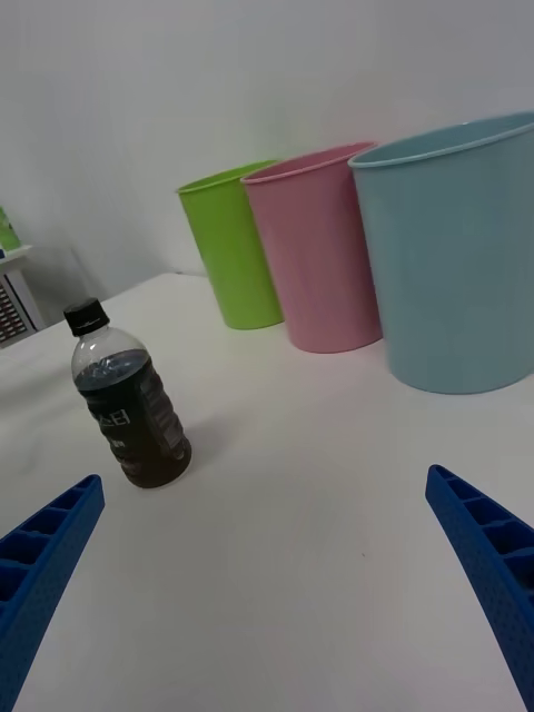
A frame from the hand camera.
Looking through the camera, the spot at (102, 279) is about 1564 millimetres away.
The segment joining the spot at (174, 596) and the spot at (244, 273) has a length of 440 millimetres.
From the lens, the spot at (174, 596) is about 310 millimetres away.
distance from the spot at (38, 542) to the spot at (112, 106) is roughly 1056 millimetres
Measured in 3D, the distance from the spot at (102, 279) to the spot at (358, 142) is 1237 millimetres.
